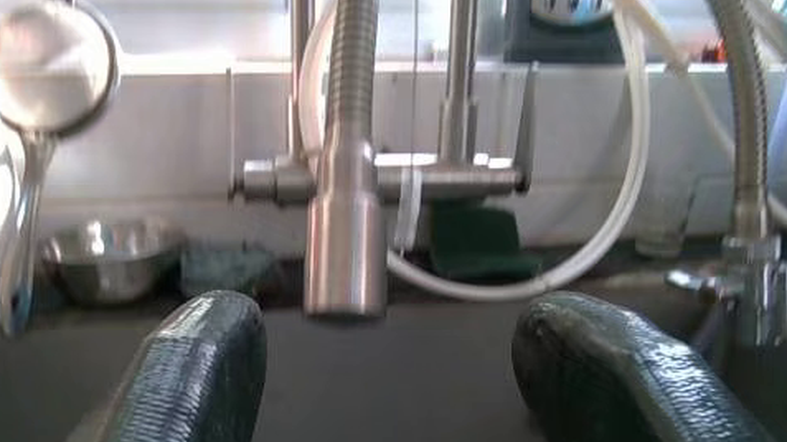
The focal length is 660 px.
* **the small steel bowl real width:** 7.4 cm
